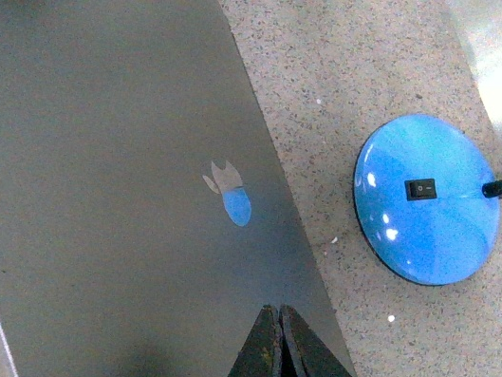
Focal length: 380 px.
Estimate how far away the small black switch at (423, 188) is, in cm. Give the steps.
True size ≈ 2.1 cm
Edges: (406, 190), (435, 188)
Size in the image = √((435 − 406)² + (190 − 188)²) = 29 px
Depth = focal length × true size / size in the image = 380 × 2.1 / 29 = 27.5 cm
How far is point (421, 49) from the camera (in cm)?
34.7
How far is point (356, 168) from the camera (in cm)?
29.4
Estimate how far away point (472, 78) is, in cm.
36.4
